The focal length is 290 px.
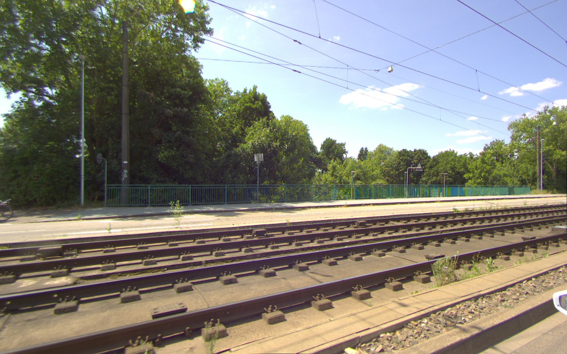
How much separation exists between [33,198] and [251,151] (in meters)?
14.3

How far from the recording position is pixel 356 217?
37.7 feet

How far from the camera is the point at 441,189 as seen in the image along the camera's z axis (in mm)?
33548

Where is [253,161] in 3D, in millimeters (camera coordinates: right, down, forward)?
(-2572, -1359, 23103)

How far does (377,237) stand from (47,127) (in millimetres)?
21491

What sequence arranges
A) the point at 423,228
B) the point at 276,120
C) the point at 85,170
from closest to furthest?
1. the point at 423,228
2. the point at 85,170
3. the point at 276,120

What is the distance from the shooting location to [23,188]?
1763 centimetres

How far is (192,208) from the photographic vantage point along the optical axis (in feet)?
51.1

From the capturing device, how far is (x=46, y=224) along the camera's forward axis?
10.8 m

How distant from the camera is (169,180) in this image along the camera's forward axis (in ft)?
65.7

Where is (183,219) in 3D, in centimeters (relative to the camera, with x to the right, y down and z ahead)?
(-416, 157, 1181)

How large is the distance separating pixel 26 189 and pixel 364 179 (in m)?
50.6

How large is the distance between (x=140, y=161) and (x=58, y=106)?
6.35 meters

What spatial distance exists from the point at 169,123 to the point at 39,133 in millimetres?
8138

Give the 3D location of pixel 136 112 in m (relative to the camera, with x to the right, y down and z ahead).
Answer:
(-10.49, -4.48, 20.44)

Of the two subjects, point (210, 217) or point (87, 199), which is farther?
point (87, 199)

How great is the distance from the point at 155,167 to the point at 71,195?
5.29m

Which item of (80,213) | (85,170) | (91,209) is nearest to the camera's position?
(80,213)

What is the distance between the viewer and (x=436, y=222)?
10.5 metres

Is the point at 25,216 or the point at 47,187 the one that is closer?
the point at 25,216

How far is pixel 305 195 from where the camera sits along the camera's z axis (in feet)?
87.6

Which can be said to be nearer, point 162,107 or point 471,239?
point 471,239

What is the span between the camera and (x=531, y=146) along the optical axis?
53.4m
